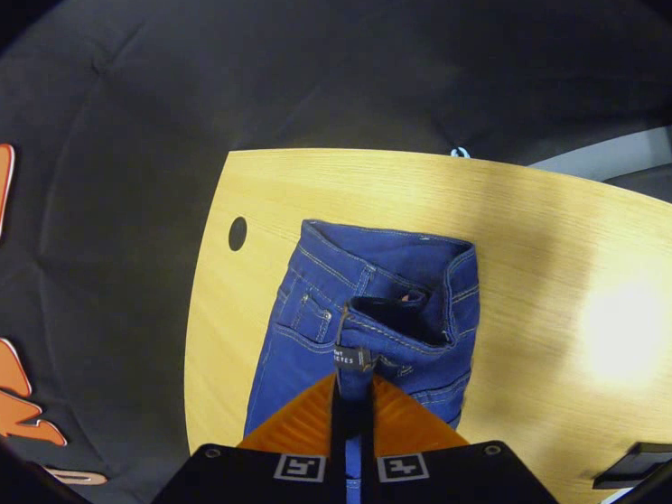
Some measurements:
The actual distance between the point at column 233, row 64 and the point at column 459, row 57 is close to 44 centimeters.
Between the point at column 477, row 400 and the point at column 203, row 204, the object deeper in the scene is the point at column 203, row 204.
The point at column 233, row 64 sits 33 centimeters from the camera.
The actual distance between the point at column 477, row 400 and the point at column 203, row 204 is close to 48 centimeters.
From the viewpoint of this photo, the point at column 449, row 68 is 45 centimeters away.
The point at column 459, row 57 is farther from the camera than the point at column 254, row 336 by 10 centimeters.
